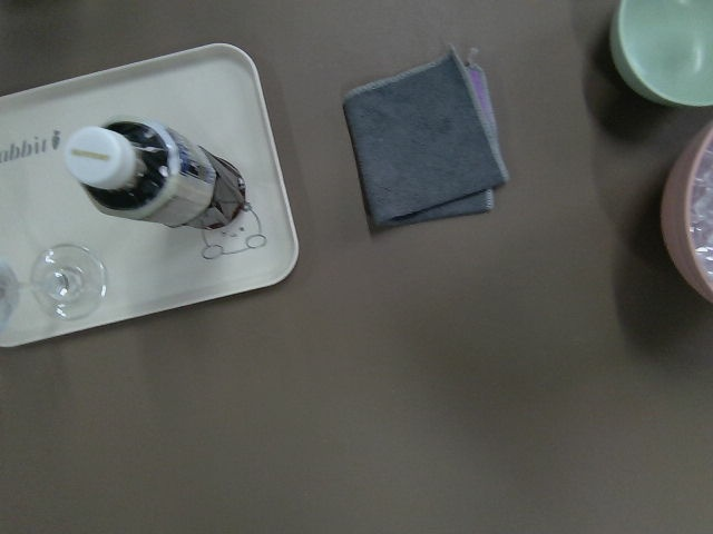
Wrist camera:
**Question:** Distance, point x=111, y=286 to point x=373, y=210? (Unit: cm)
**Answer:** About 24.9 cm, straight-line.

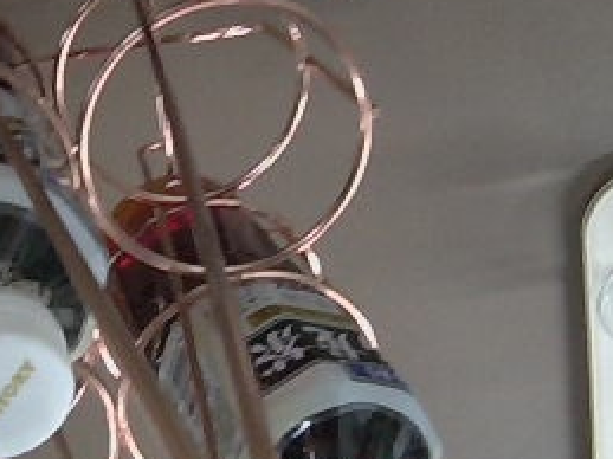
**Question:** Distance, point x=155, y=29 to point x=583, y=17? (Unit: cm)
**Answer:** About 21.7 cm, straight-line.

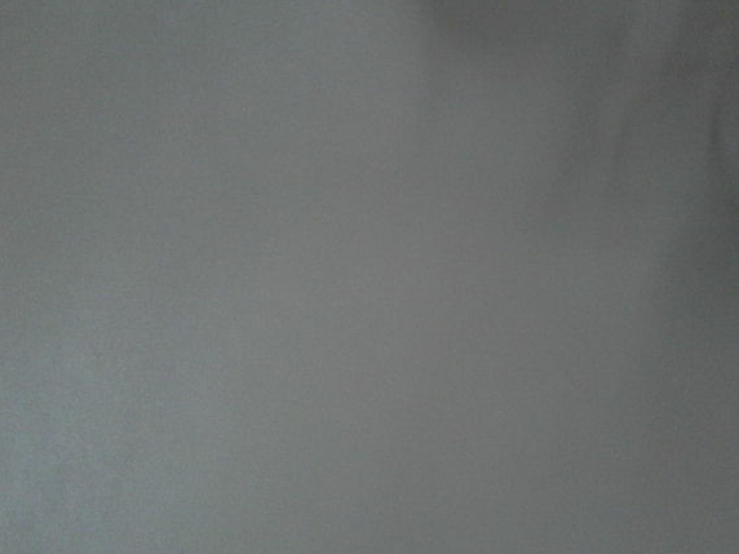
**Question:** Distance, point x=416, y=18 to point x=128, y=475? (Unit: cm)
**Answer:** About 32.5 cm, straight-line.

